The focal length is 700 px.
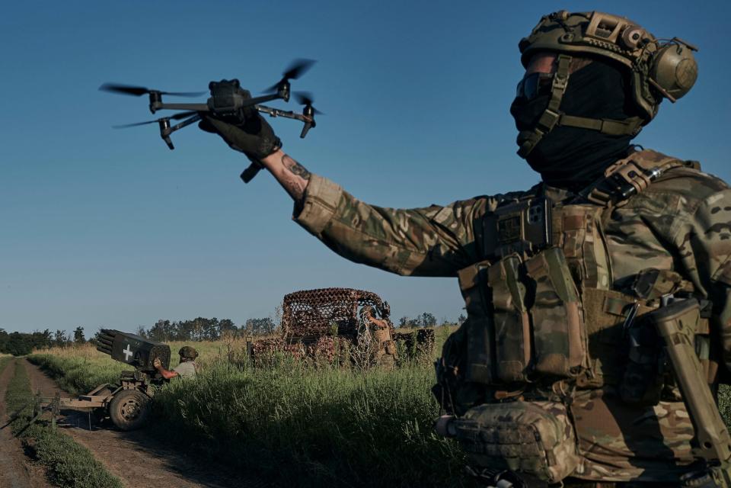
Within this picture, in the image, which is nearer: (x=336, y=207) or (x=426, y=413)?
(x=336, y=207)

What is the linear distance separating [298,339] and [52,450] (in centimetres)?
462

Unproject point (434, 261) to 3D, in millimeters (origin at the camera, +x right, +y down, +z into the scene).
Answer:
(288, 75, 2906)

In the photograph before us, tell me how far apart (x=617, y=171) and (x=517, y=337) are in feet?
2.25

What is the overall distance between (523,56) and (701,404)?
155cm

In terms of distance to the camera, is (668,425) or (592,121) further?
(592,121)

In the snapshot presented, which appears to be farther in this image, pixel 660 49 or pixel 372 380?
pixel 372 380

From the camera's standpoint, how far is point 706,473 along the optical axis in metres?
2.03

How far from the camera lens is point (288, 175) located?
2.77m

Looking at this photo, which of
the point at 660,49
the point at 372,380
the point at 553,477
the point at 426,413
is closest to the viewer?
the point at 553,477

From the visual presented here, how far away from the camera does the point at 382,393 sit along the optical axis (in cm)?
647

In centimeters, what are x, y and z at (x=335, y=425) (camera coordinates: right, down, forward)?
(-28, 171, 656)

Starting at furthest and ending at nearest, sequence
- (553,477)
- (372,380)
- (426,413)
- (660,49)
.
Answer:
1. (372,380)
2. (426,413)
3. (660,49)
4. (553,477)

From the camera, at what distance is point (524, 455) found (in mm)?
2119

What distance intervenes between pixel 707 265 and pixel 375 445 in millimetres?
4236

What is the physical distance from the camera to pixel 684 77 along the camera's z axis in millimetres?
2680

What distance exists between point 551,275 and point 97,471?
6.90 metres

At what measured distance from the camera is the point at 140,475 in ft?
27.1

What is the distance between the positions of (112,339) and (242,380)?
5.67 meters

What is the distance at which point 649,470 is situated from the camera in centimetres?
222

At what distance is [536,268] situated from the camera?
2.34 meters

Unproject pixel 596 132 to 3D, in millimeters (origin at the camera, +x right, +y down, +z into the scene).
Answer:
(904, -436, 2721)

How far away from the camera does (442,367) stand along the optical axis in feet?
8.94
